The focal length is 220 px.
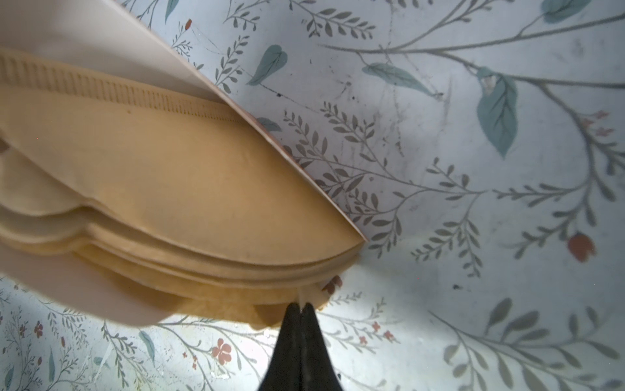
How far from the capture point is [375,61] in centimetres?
12.2

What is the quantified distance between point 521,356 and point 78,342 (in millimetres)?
331

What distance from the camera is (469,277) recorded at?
0.331 ft

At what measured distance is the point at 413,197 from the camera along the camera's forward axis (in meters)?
0.111

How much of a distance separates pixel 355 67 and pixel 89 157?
0.125 m

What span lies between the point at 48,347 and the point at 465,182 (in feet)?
1.279

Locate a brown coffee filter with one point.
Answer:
[237,309]

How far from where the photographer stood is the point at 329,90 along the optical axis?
131 millimetres

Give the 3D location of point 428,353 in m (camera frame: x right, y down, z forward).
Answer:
(0.061, 0.073, 0.105)

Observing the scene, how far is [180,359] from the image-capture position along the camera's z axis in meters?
0.160

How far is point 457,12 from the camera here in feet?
0.357

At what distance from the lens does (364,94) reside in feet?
0.404

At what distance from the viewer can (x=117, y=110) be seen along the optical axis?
8.0 centimetres

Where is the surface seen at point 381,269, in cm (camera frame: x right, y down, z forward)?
(4.2, 3.9, 11.5)

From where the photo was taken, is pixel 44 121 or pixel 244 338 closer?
pixel 44 121

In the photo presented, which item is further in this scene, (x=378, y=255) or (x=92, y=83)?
(x=378, y=255)

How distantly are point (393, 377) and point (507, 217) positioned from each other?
9.0cm

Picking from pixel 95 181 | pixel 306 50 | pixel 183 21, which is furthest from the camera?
pixel 183 21
